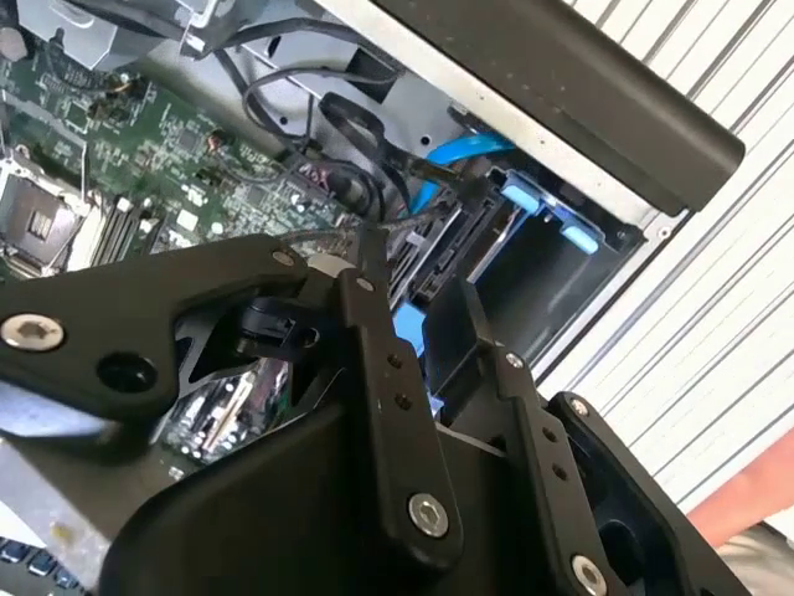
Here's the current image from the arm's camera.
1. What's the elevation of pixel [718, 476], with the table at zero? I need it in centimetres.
0.0 centimeters
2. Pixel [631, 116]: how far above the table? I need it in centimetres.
15.0 centimeters
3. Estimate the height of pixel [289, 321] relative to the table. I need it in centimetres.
25.5 centimeters
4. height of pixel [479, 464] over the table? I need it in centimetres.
27.8 centimeters
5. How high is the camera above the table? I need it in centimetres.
34.9 centimeters
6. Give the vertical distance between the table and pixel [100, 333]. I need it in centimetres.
29.0 centimeters
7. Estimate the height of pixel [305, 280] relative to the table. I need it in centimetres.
24.5 centimeters
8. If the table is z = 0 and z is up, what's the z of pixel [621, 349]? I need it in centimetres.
0.0 centimeters
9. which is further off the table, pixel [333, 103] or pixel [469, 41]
Pixel [469, 41]
